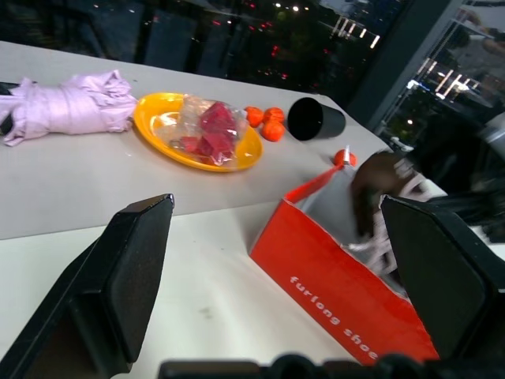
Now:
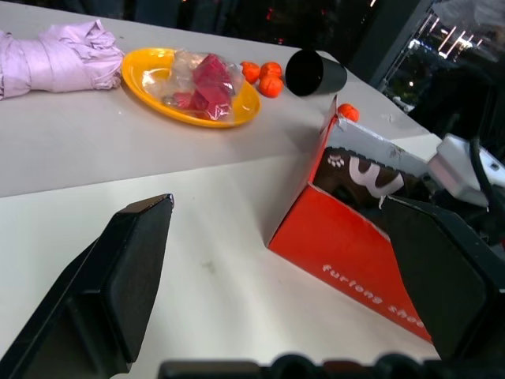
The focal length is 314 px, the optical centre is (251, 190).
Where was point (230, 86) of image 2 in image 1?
[234, 132]
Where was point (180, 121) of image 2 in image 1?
[185, 165]
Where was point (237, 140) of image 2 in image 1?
[238, 184]
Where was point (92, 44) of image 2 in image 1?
[109, 93]
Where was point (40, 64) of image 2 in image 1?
[60, 110]
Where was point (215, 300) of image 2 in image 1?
[210, 347]
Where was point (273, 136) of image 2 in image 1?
[273, 181]
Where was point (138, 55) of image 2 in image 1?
[150, 100]
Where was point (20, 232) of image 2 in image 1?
[30, 274]
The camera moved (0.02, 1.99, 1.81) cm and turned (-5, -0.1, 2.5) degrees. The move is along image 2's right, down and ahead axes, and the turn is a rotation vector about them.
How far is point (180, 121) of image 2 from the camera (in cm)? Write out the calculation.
In image 1: (185, 165)
Lens distortion: small
Corrected for the turn = (185, 165) rotated by (5, 0.1, -2.5) degrees = (183, 140)
Shift in y = 140 - 121 = 19 px
Pixels from centre = 140 - 190 = -50 px
Depth = (focal length * move down - pixels from centre * move ahead) / shift = (314 * 1.99 - (-50) * 1.81) / 19 = (624.86 - (-90.5)) / 19 = 715.36 / 19 = 37.7 cm
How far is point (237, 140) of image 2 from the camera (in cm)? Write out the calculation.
In image 1: (238, 184)
Lens distortion: small
Corrected for the turn = (238, 184) rotated by (5, 0.1, -2.5) degrees = (238, 157)
Shift in y = 157 - 140 = 17 px
Pixels from centre = 157 - 190 = -33 px
Depth = (focal length * move down - pixels from centre * move ahead) / shift = (314 * 1.99 - (-33) * 1.81) / 17 = (624.86 - (-59.73)) / 17 = 684.59 / 17 = 40.3 cm
